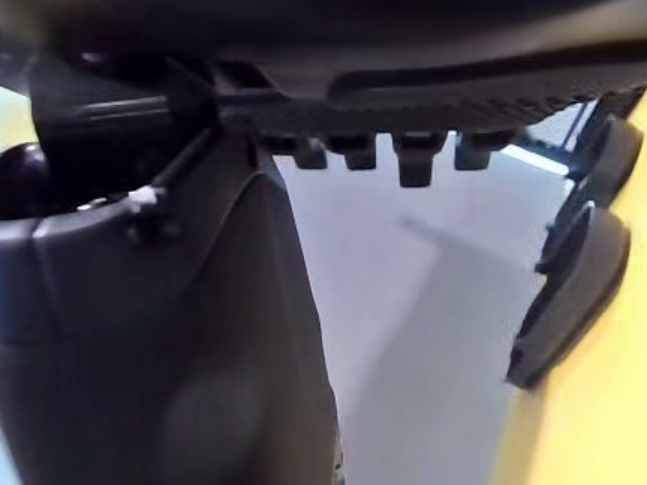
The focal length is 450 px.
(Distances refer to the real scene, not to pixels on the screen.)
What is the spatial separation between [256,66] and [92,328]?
0.038 metres

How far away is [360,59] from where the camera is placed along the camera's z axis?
58mm

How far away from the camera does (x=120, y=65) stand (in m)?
0.061

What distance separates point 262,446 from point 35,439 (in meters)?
0.028

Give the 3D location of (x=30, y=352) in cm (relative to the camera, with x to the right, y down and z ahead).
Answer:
(-3.0, 1.1, 4.9)

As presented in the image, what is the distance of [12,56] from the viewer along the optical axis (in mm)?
63

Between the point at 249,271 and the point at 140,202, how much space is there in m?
0.018

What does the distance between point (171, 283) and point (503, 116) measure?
0.060 metres

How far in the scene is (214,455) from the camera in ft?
0.201

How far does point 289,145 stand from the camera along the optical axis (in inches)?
4.03

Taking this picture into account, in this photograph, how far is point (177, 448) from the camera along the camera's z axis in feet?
0.191

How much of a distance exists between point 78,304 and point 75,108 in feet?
0.092

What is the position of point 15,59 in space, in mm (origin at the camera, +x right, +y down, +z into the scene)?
(-43, -25, 63)

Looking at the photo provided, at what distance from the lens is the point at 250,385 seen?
2.47 inches

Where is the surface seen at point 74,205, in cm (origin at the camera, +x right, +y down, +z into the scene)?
(-3.7, -0.5, 6.8)

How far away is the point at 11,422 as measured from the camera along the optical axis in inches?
2.11

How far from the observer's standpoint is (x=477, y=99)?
0.069m
